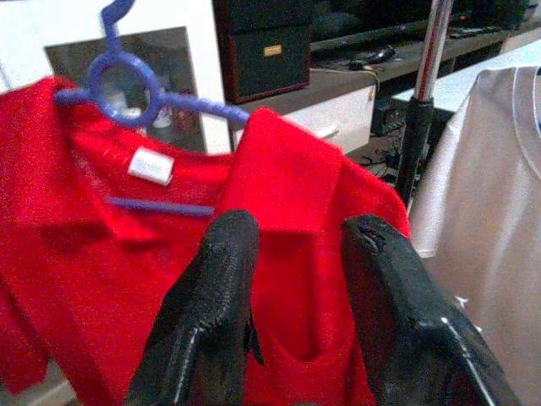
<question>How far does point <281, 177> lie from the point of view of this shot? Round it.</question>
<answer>20 centimeters.</answer>
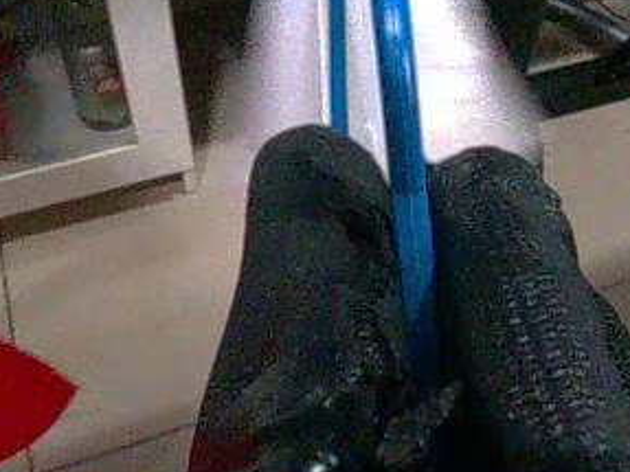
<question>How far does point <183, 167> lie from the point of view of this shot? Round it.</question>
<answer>116 centimeters.</answer>
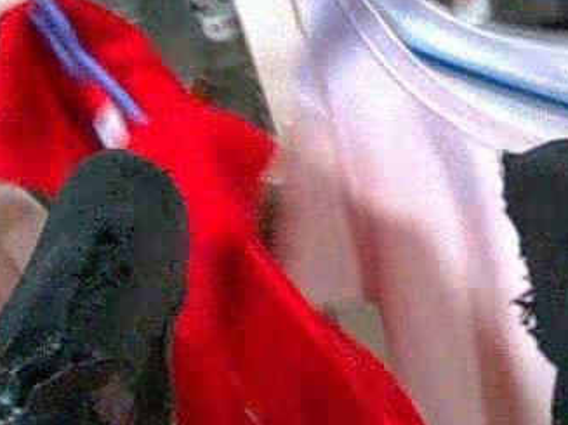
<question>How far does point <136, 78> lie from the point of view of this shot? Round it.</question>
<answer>29 centimeters.</answer>
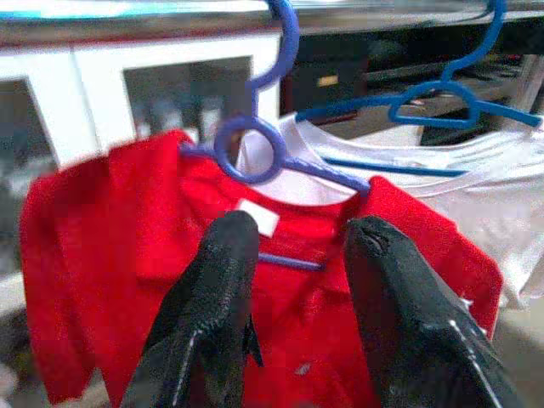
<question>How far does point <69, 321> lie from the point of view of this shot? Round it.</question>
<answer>27 centimeters.</answer>
